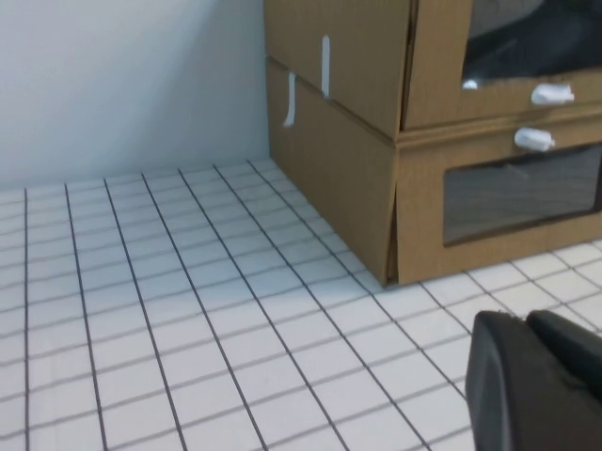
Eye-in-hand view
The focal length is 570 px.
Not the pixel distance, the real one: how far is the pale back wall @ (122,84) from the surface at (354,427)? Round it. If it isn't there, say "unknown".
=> 0.50 metres
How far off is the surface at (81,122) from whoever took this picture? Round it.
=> 0.69 metres
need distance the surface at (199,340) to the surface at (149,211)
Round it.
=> 0.24 metres
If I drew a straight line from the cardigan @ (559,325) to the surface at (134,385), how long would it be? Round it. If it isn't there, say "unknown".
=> unknown
